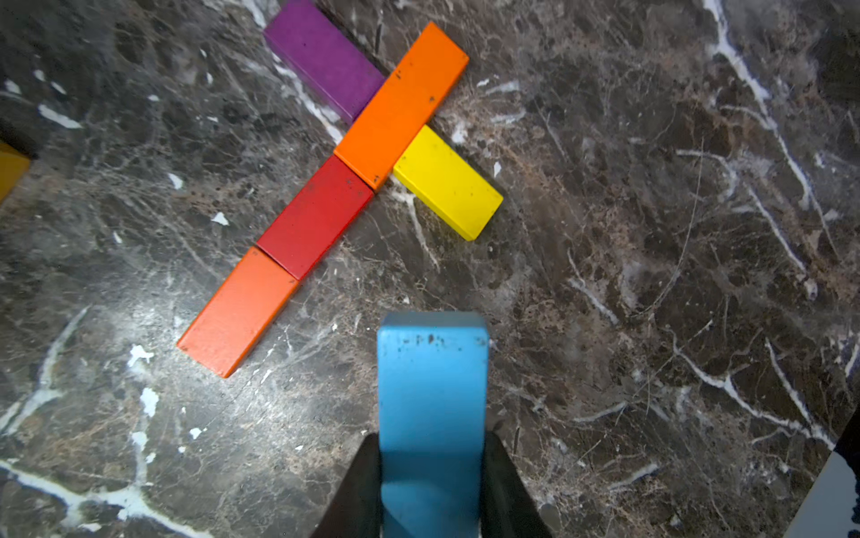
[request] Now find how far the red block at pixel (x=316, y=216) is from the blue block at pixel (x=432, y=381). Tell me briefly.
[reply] It comes to 0.116 m.
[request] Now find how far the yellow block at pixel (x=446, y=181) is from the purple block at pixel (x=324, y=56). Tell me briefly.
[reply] It comes to 0.088 m.
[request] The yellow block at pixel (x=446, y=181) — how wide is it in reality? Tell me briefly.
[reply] Best guess: 0.032 m.
